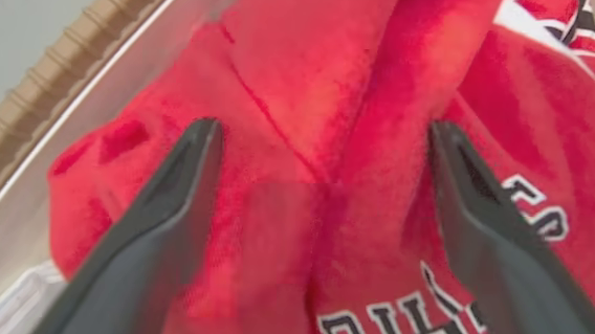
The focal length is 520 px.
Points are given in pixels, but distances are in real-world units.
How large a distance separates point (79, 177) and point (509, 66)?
0.096 m

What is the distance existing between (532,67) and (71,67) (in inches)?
4.45

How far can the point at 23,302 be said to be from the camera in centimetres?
15.5

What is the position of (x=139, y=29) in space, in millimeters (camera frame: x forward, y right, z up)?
(136, -43, 38)

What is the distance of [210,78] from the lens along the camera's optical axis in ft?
0.373

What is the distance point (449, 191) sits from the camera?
0.090 meters

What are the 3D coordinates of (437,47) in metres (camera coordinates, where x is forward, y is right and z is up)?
(0.110, 0.031, 0.026)

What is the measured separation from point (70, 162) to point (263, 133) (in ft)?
0.139

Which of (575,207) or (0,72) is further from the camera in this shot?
(0,72)

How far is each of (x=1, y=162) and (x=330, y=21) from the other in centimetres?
9.0

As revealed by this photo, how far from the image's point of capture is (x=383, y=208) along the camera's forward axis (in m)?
0.104

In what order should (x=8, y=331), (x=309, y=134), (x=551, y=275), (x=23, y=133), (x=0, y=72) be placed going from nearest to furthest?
(x=551, y=275)
(x=309, y=134)
(x=23, y=133)
(x=8, y=331)
(x=0, y=72)

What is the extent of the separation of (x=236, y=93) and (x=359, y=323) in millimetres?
57

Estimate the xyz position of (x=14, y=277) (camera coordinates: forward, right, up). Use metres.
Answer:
(0.152, -0.082, -0.032)

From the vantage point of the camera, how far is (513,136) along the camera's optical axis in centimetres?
11.1

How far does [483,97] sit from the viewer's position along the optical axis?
0.113 m

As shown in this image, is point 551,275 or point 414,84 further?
point 414,84

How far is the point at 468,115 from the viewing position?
0.362 feet

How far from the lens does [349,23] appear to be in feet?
0.342

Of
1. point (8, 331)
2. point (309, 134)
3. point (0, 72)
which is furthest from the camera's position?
point (0, 72)

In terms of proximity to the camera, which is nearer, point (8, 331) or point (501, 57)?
point (501, 57)

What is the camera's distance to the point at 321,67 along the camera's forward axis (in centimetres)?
10.4
